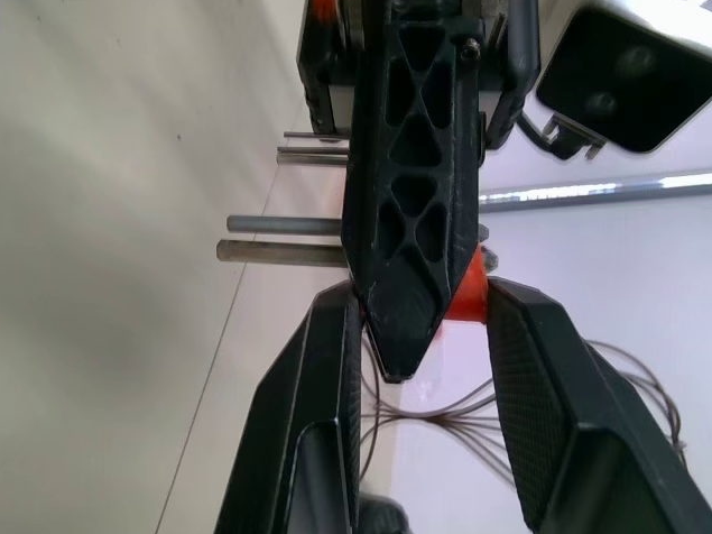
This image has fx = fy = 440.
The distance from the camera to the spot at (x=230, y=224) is 12.4 cm.
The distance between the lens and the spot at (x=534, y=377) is 6.9 cm.
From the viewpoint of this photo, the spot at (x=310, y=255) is 11.6 cm away.
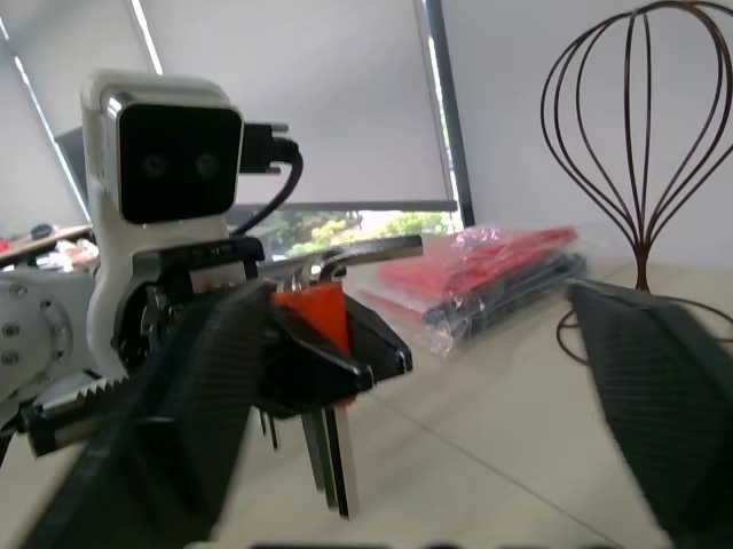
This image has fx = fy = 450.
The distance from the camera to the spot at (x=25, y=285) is 19.7 cm.
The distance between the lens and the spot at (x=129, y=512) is 5.9 cm.
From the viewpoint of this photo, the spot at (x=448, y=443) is 35.5 cm away.
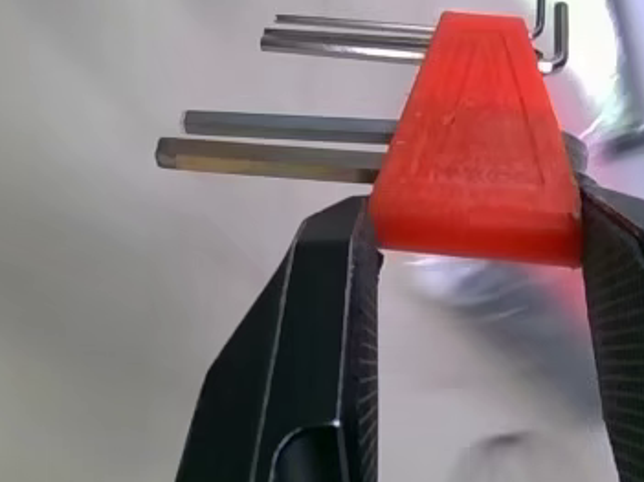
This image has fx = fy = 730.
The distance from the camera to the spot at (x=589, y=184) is 9.7 cm.
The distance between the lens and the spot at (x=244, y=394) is 6.7 cm.
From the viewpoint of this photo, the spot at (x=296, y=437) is 6.3 cm away.
